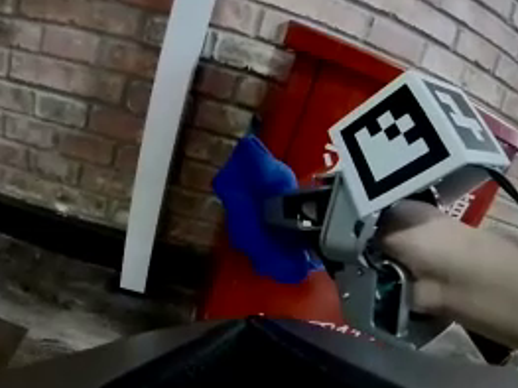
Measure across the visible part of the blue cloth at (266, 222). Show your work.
True size ≈ 14.2 cm
Edge pixels: (240, 142), (287, 282)
Size in pixels = sqrt((287 - 240)^2 + (282 - 142)^2) = 148 px
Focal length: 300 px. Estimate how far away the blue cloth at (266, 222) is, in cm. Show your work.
Distance = focal length * true size / size in pixels = 300 * 14.2 / 148 = 28.8 cm
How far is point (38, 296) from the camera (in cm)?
46.9
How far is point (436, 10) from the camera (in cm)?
46.2
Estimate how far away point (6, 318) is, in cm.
40.3
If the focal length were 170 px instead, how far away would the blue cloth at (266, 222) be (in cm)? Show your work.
Distance = focal length * true size / size in pixels = 170 * 14.2 / 148 = 16.3 cm
